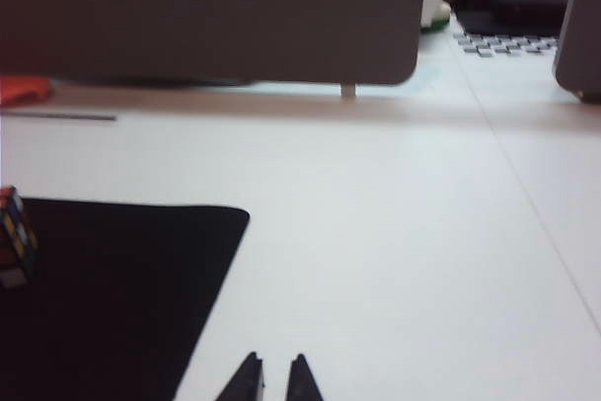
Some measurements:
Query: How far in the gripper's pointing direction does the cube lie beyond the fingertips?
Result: ~0.201 metres.
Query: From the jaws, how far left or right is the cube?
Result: Left: 0.221 metres.
